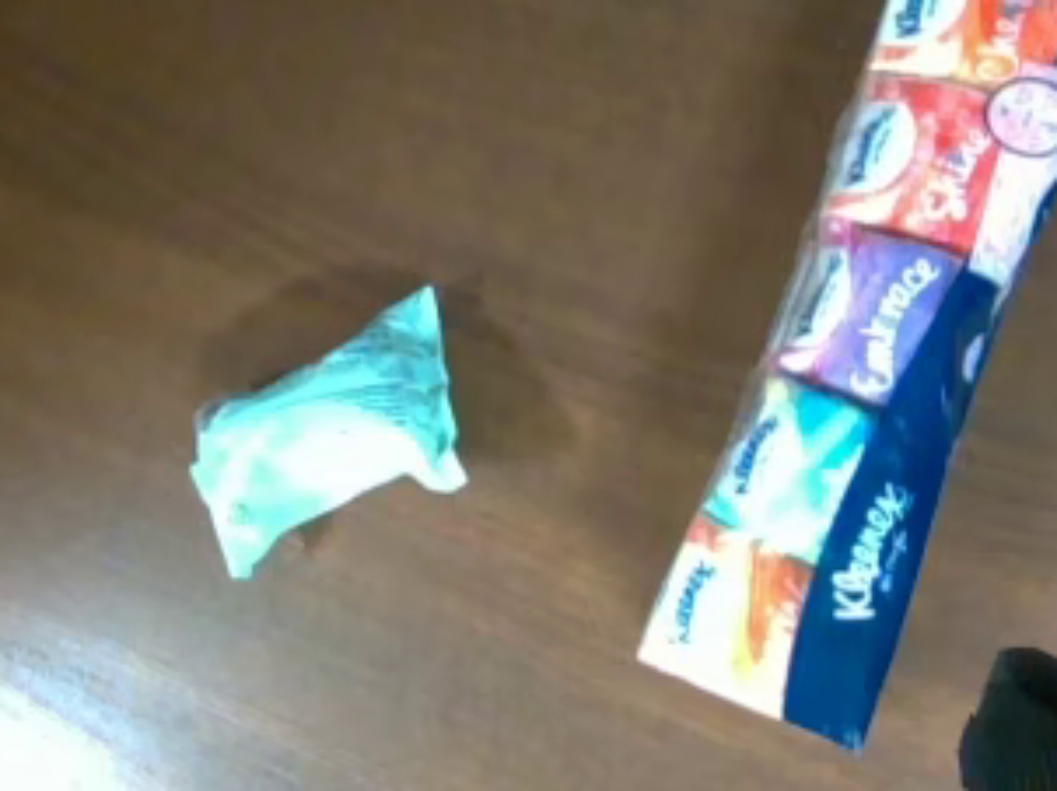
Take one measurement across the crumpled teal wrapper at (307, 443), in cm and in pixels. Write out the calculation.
Physical span ≈ 10.9 cm
Edges: (198, 490), (449, 384)
Apparent span = √((449 − 198)² + (490 − 384)²) = 272 px
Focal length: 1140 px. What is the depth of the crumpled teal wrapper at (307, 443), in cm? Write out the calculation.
Distance = focal length × physical span ÷ apparent span = 1140 × 10.9 ÷ 272 = 45.7 cm
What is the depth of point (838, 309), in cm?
36.9
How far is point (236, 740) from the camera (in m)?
0.467
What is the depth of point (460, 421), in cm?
46.1
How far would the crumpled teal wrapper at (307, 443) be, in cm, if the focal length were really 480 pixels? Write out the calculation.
Distance = focal length × physical span ÷ apparent span = 480 × 10.9 ÷ 272 = 19.2 cm
